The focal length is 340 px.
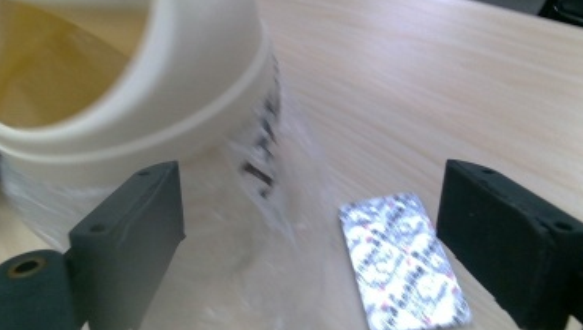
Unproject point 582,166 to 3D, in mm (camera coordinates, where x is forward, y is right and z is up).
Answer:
(253, 209, -1)

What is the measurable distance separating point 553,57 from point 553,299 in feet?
1.14

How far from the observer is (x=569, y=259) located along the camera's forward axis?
6.4 centimetres

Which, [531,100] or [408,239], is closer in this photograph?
[408,239]

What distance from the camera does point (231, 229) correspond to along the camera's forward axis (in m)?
0.18

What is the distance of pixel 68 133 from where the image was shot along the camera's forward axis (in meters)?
0.12

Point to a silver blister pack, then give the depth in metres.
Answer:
(403, 262), 0.214 metres

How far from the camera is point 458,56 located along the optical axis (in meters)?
0.34

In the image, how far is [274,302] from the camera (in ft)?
0.65

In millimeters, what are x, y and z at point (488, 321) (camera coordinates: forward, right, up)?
(199, 112, -89)

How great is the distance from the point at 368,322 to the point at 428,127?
167 mm

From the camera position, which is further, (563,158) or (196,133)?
(563,158)

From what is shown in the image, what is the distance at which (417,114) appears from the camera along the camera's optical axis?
0.30 metres

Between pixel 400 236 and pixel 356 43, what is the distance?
0.752ft

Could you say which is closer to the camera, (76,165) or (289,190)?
(76,165)

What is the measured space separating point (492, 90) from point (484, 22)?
110 millimetres

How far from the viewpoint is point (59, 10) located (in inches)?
4.66

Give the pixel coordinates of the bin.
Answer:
(127, 71)

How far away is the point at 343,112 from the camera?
0.31m
